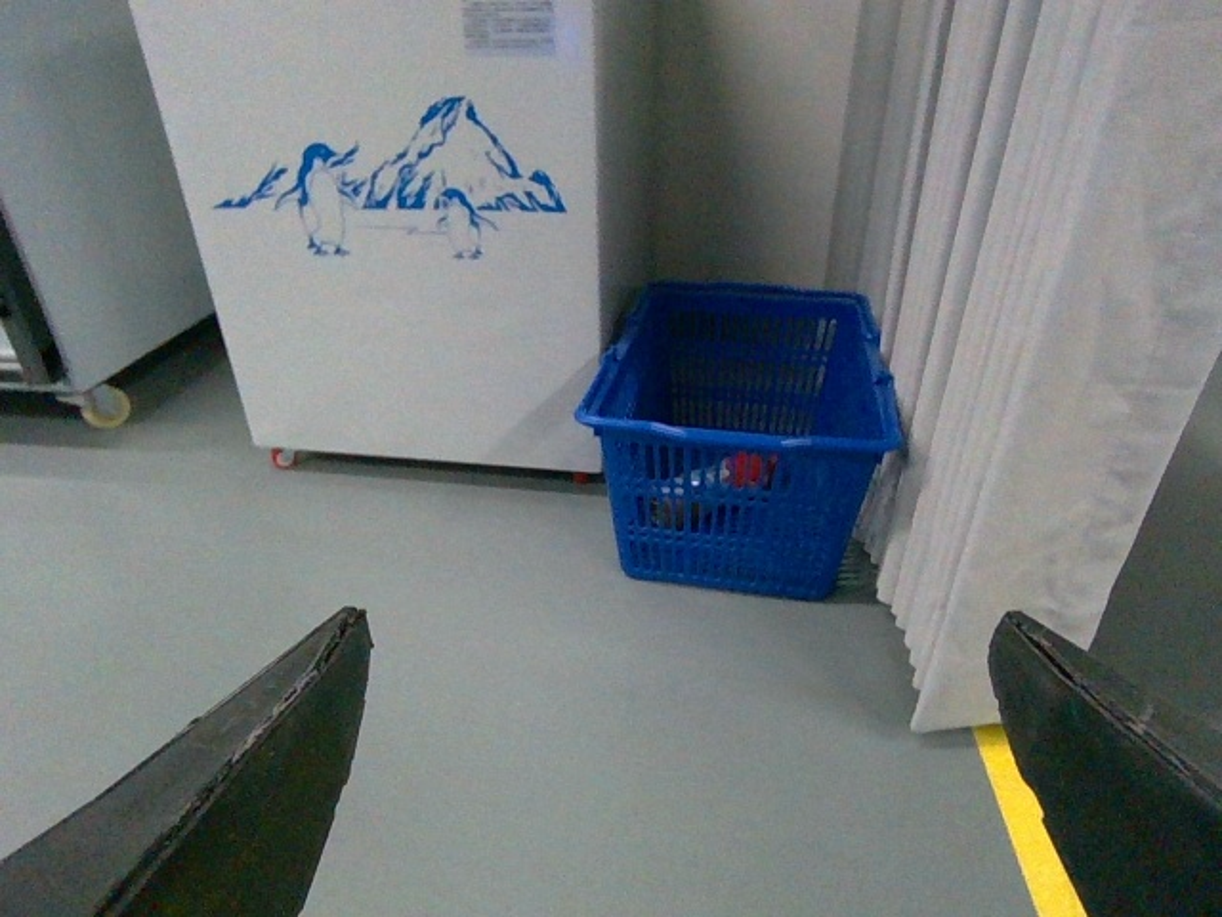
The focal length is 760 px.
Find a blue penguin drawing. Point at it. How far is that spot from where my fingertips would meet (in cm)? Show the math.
Where the fingertips would meet: at (671, 638), depth ~ 10.0 cm
Blue penguin drawing: at (461, 220), depth ~ 86.9 cm
Forward = object depth - fingertip depth = 86.9 - 10.0 = 76.9 cm
Right of the fingertips ~ -18.1 cm
Down from the fingertips ~ -30.5 cm
Total distance = sqrt(forward**2 + right**2 + down**2) = sqrt(76.9**2 + (-18.1)**2 + (-30.5)**2) = 84.7 cm
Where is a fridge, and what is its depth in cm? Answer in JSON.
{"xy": [413, 176], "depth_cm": 85.1}
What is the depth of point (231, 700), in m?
0.08
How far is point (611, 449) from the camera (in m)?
0.84
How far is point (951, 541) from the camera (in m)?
0.66
